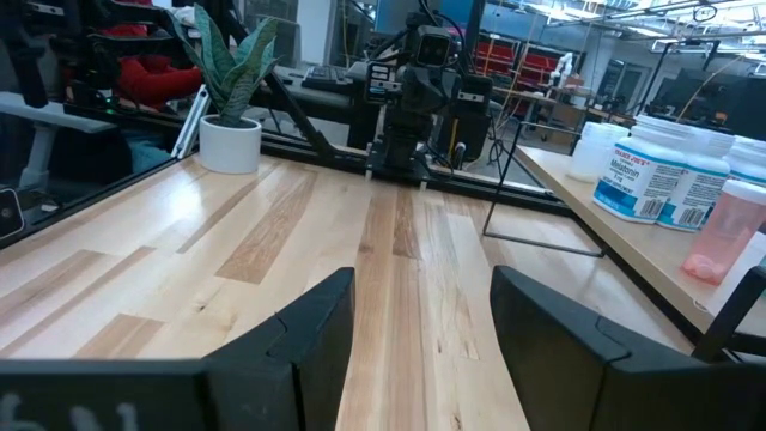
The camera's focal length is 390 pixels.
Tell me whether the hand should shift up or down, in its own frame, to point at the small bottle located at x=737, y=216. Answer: down
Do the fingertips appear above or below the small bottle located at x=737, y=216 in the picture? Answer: below
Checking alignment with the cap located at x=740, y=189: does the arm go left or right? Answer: right
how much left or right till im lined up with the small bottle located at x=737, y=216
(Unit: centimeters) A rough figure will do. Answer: 20 cm right
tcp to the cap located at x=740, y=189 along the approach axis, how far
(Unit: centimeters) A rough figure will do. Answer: 13 cm
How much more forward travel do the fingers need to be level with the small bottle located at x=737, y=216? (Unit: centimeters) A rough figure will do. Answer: 13 cm
